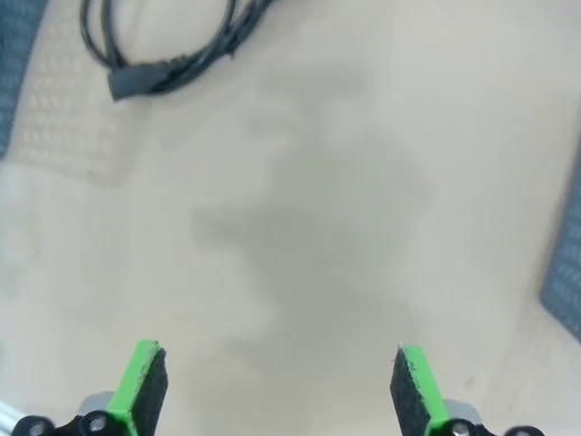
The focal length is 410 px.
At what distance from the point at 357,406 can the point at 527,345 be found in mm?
164

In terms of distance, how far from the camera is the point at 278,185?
0.309 metres

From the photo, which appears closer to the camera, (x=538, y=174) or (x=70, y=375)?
(x=538, y=174)

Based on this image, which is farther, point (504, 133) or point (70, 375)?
point (70, 375)

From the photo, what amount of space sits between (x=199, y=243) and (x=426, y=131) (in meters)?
0.196

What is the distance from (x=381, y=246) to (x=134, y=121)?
0.220 m

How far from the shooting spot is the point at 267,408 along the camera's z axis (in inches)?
13.42

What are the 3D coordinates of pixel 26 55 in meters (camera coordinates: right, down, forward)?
(-0.245, -0.152, 0.303)

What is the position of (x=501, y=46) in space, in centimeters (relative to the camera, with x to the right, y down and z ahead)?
(16.5, -13.9, 27.6)

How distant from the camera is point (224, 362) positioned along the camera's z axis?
1.104 ft

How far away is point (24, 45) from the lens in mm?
293

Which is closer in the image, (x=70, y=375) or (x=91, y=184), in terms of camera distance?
(x=91, y=184)

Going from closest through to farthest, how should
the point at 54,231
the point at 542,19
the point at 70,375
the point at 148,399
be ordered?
the point at 148,399
the point at 542,19
the point at 54,231
the point at 70,375

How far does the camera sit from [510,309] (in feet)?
1.009

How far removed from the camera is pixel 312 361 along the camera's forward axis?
0.329 meters

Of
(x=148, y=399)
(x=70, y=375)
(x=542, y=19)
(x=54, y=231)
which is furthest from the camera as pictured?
(x=70, y=375)

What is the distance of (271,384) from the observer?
33.6cm

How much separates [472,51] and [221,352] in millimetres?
321

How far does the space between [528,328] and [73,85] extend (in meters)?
0.451

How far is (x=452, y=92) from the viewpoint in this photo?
0.287 metres

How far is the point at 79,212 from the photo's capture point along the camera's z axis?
0.327 meters

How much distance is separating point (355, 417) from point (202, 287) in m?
0.178

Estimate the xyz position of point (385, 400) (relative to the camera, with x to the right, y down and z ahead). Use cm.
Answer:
(8.3, 16.1, 33.0)
